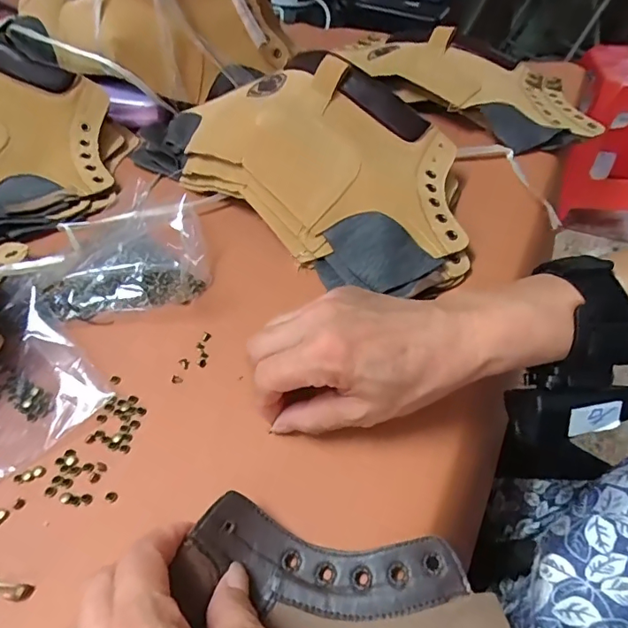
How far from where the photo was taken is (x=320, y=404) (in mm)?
266

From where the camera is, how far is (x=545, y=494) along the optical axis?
40.6 centimetres

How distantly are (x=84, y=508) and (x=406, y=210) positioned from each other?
0.928ft

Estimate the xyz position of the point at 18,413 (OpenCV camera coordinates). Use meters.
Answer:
(-0.175, 0.059, 0.296)

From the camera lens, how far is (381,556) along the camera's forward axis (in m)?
0.24

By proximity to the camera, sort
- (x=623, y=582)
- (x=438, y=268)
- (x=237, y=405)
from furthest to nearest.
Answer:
1. (x=438, y=268)
2. (x=237, y=405)
3. (x=623, y=582)

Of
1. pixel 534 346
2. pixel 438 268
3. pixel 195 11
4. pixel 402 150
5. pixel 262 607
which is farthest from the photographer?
pixel 195 11

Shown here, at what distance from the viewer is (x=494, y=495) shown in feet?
1.38

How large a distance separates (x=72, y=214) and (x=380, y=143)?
0.852 ft

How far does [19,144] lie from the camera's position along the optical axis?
423 mm

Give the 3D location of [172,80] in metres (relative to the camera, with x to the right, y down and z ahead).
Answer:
(-0.137, -0.225, 0.482)

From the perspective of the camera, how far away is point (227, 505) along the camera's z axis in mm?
240

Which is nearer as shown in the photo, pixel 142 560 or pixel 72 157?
pixel 142 560

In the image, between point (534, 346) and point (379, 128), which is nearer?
point (534, 346)

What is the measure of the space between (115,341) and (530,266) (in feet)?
1.21

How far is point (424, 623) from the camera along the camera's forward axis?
0.22m

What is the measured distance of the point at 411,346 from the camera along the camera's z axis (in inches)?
9.68

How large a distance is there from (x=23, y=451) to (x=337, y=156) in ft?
0.91

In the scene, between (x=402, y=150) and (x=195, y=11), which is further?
(x=195, y=11)

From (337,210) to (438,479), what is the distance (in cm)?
19.7

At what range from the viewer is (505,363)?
25.5cm

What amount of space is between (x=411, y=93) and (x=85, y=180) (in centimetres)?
32.0

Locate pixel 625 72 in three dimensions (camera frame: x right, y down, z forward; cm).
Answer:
(72.9, -56.6, 117.0)
